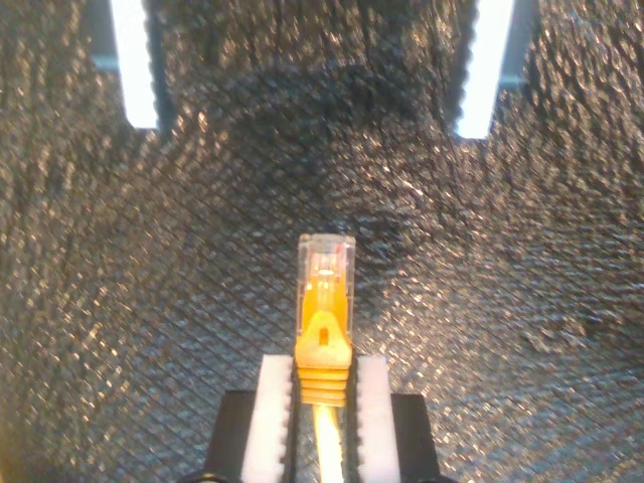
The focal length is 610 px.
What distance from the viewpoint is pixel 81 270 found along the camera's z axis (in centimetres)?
37.9

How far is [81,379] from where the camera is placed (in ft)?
1.246

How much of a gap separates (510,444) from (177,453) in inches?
7.95

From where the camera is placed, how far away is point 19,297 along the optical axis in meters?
0.381

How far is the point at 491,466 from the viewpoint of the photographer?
371mm

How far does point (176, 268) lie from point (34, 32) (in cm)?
16.7

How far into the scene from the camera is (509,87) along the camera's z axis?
0.367m

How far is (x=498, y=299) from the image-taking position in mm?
371

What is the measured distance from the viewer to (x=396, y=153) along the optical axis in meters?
0.371

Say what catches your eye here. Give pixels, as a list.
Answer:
- plug [324,292]

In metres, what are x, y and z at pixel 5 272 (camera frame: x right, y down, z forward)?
(-0.200, 0.020, 0.381)

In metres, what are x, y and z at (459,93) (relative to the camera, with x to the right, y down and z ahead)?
(0.078, -0.088, 0.368)

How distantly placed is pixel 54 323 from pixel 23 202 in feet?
0.251

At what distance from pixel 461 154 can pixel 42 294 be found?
0.270m

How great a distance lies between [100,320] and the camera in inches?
14.91
